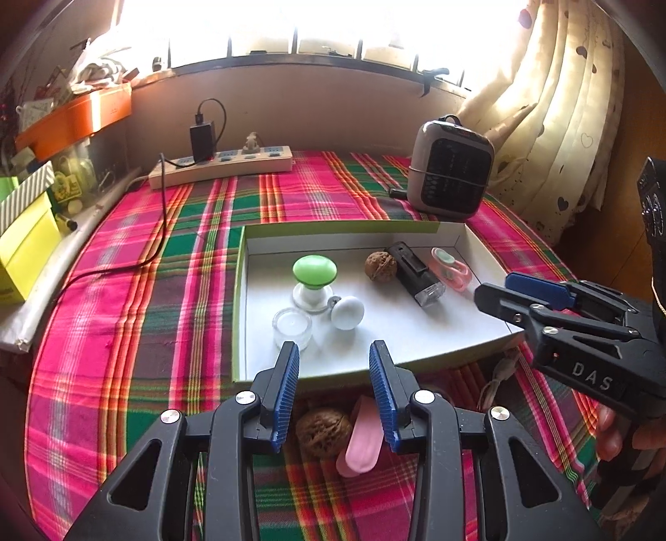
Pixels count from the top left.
Which one's nearer, pixel (x=300, y=496) or pixel (x=135, y=357)? Answer: Measured from the camera, the closer of pixel (x=300, y=496) and pixel (x=135, y=357) is pixel (x=300, y=496).
how far between the plaid tabletop at (x=125, y=291) and pixel (x=300, y=496)
Use centimetres. Round it. Answer: The real-world distance between the plaid tabletop at (x=125, y=291) and pixel (x=300, y=496) is approximately 23 cm.
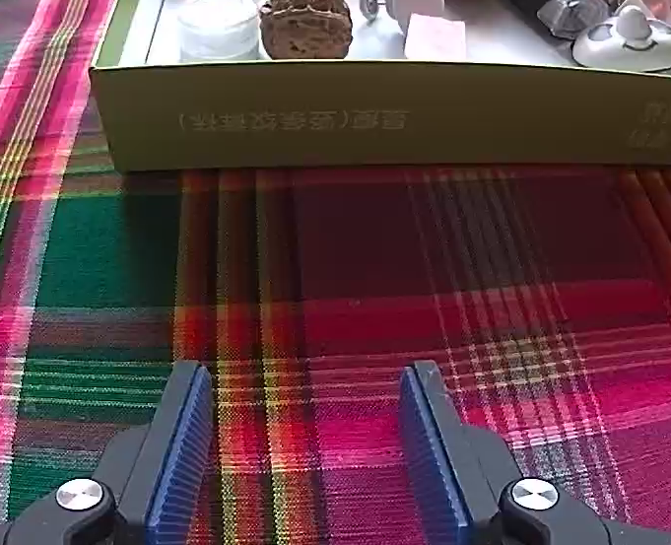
Which one's nearer, the shallow green-and-white cardboard box at (x=403, y=127) or the white lid at (x=635, y=40)? Answer: Measured from the camera, the closer of the shallow green-and-white cardboard box at (x=403, y=127) and the white lid at (x=635, y=40) is the shallow green-and-white cardboard box.
how far between the white lid at (x=635, y=40) and the shallow green-and-white cardboard box at (x=403, y=127)
Use centimetres. Round it. Answer: The real-world distance between the white lid at (x=635, y=40) and the shallow green-and-white cardboard box at (x=403, y=127) is approximately 10 cm.
